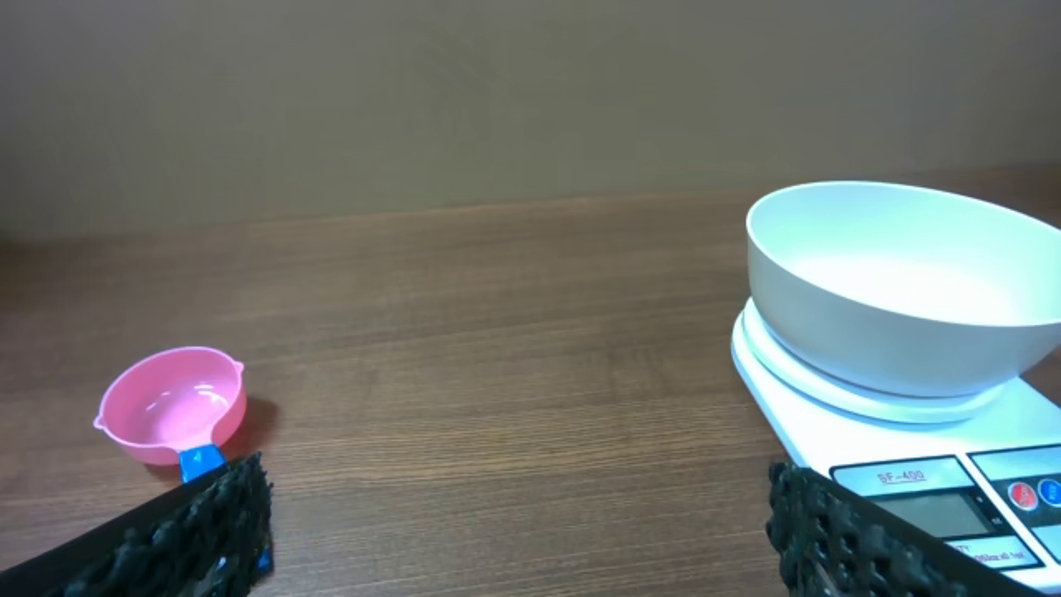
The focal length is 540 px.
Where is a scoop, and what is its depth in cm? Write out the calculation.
Pixel: (174, 400)
Opposite edges: (147, 464), (201, 346)
Apparent span = √((201 − 147)² + (464 − 346)²) = 130 px
Real span ≈ 7.5 cm
Depth = focal length × real span ÷ apparent span = 540 × 7.5 ÷ 130 = 31.2 cm
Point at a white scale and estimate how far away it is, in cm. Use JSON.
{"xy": [952, 458], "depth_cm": 26.8}
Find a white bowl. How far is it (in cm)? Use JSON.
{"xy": [904, 274], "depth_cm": 35.5}
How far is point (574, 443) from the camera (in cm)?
31.8
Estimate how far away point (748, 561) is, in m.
0.25
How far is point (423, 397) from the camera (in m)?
0.36
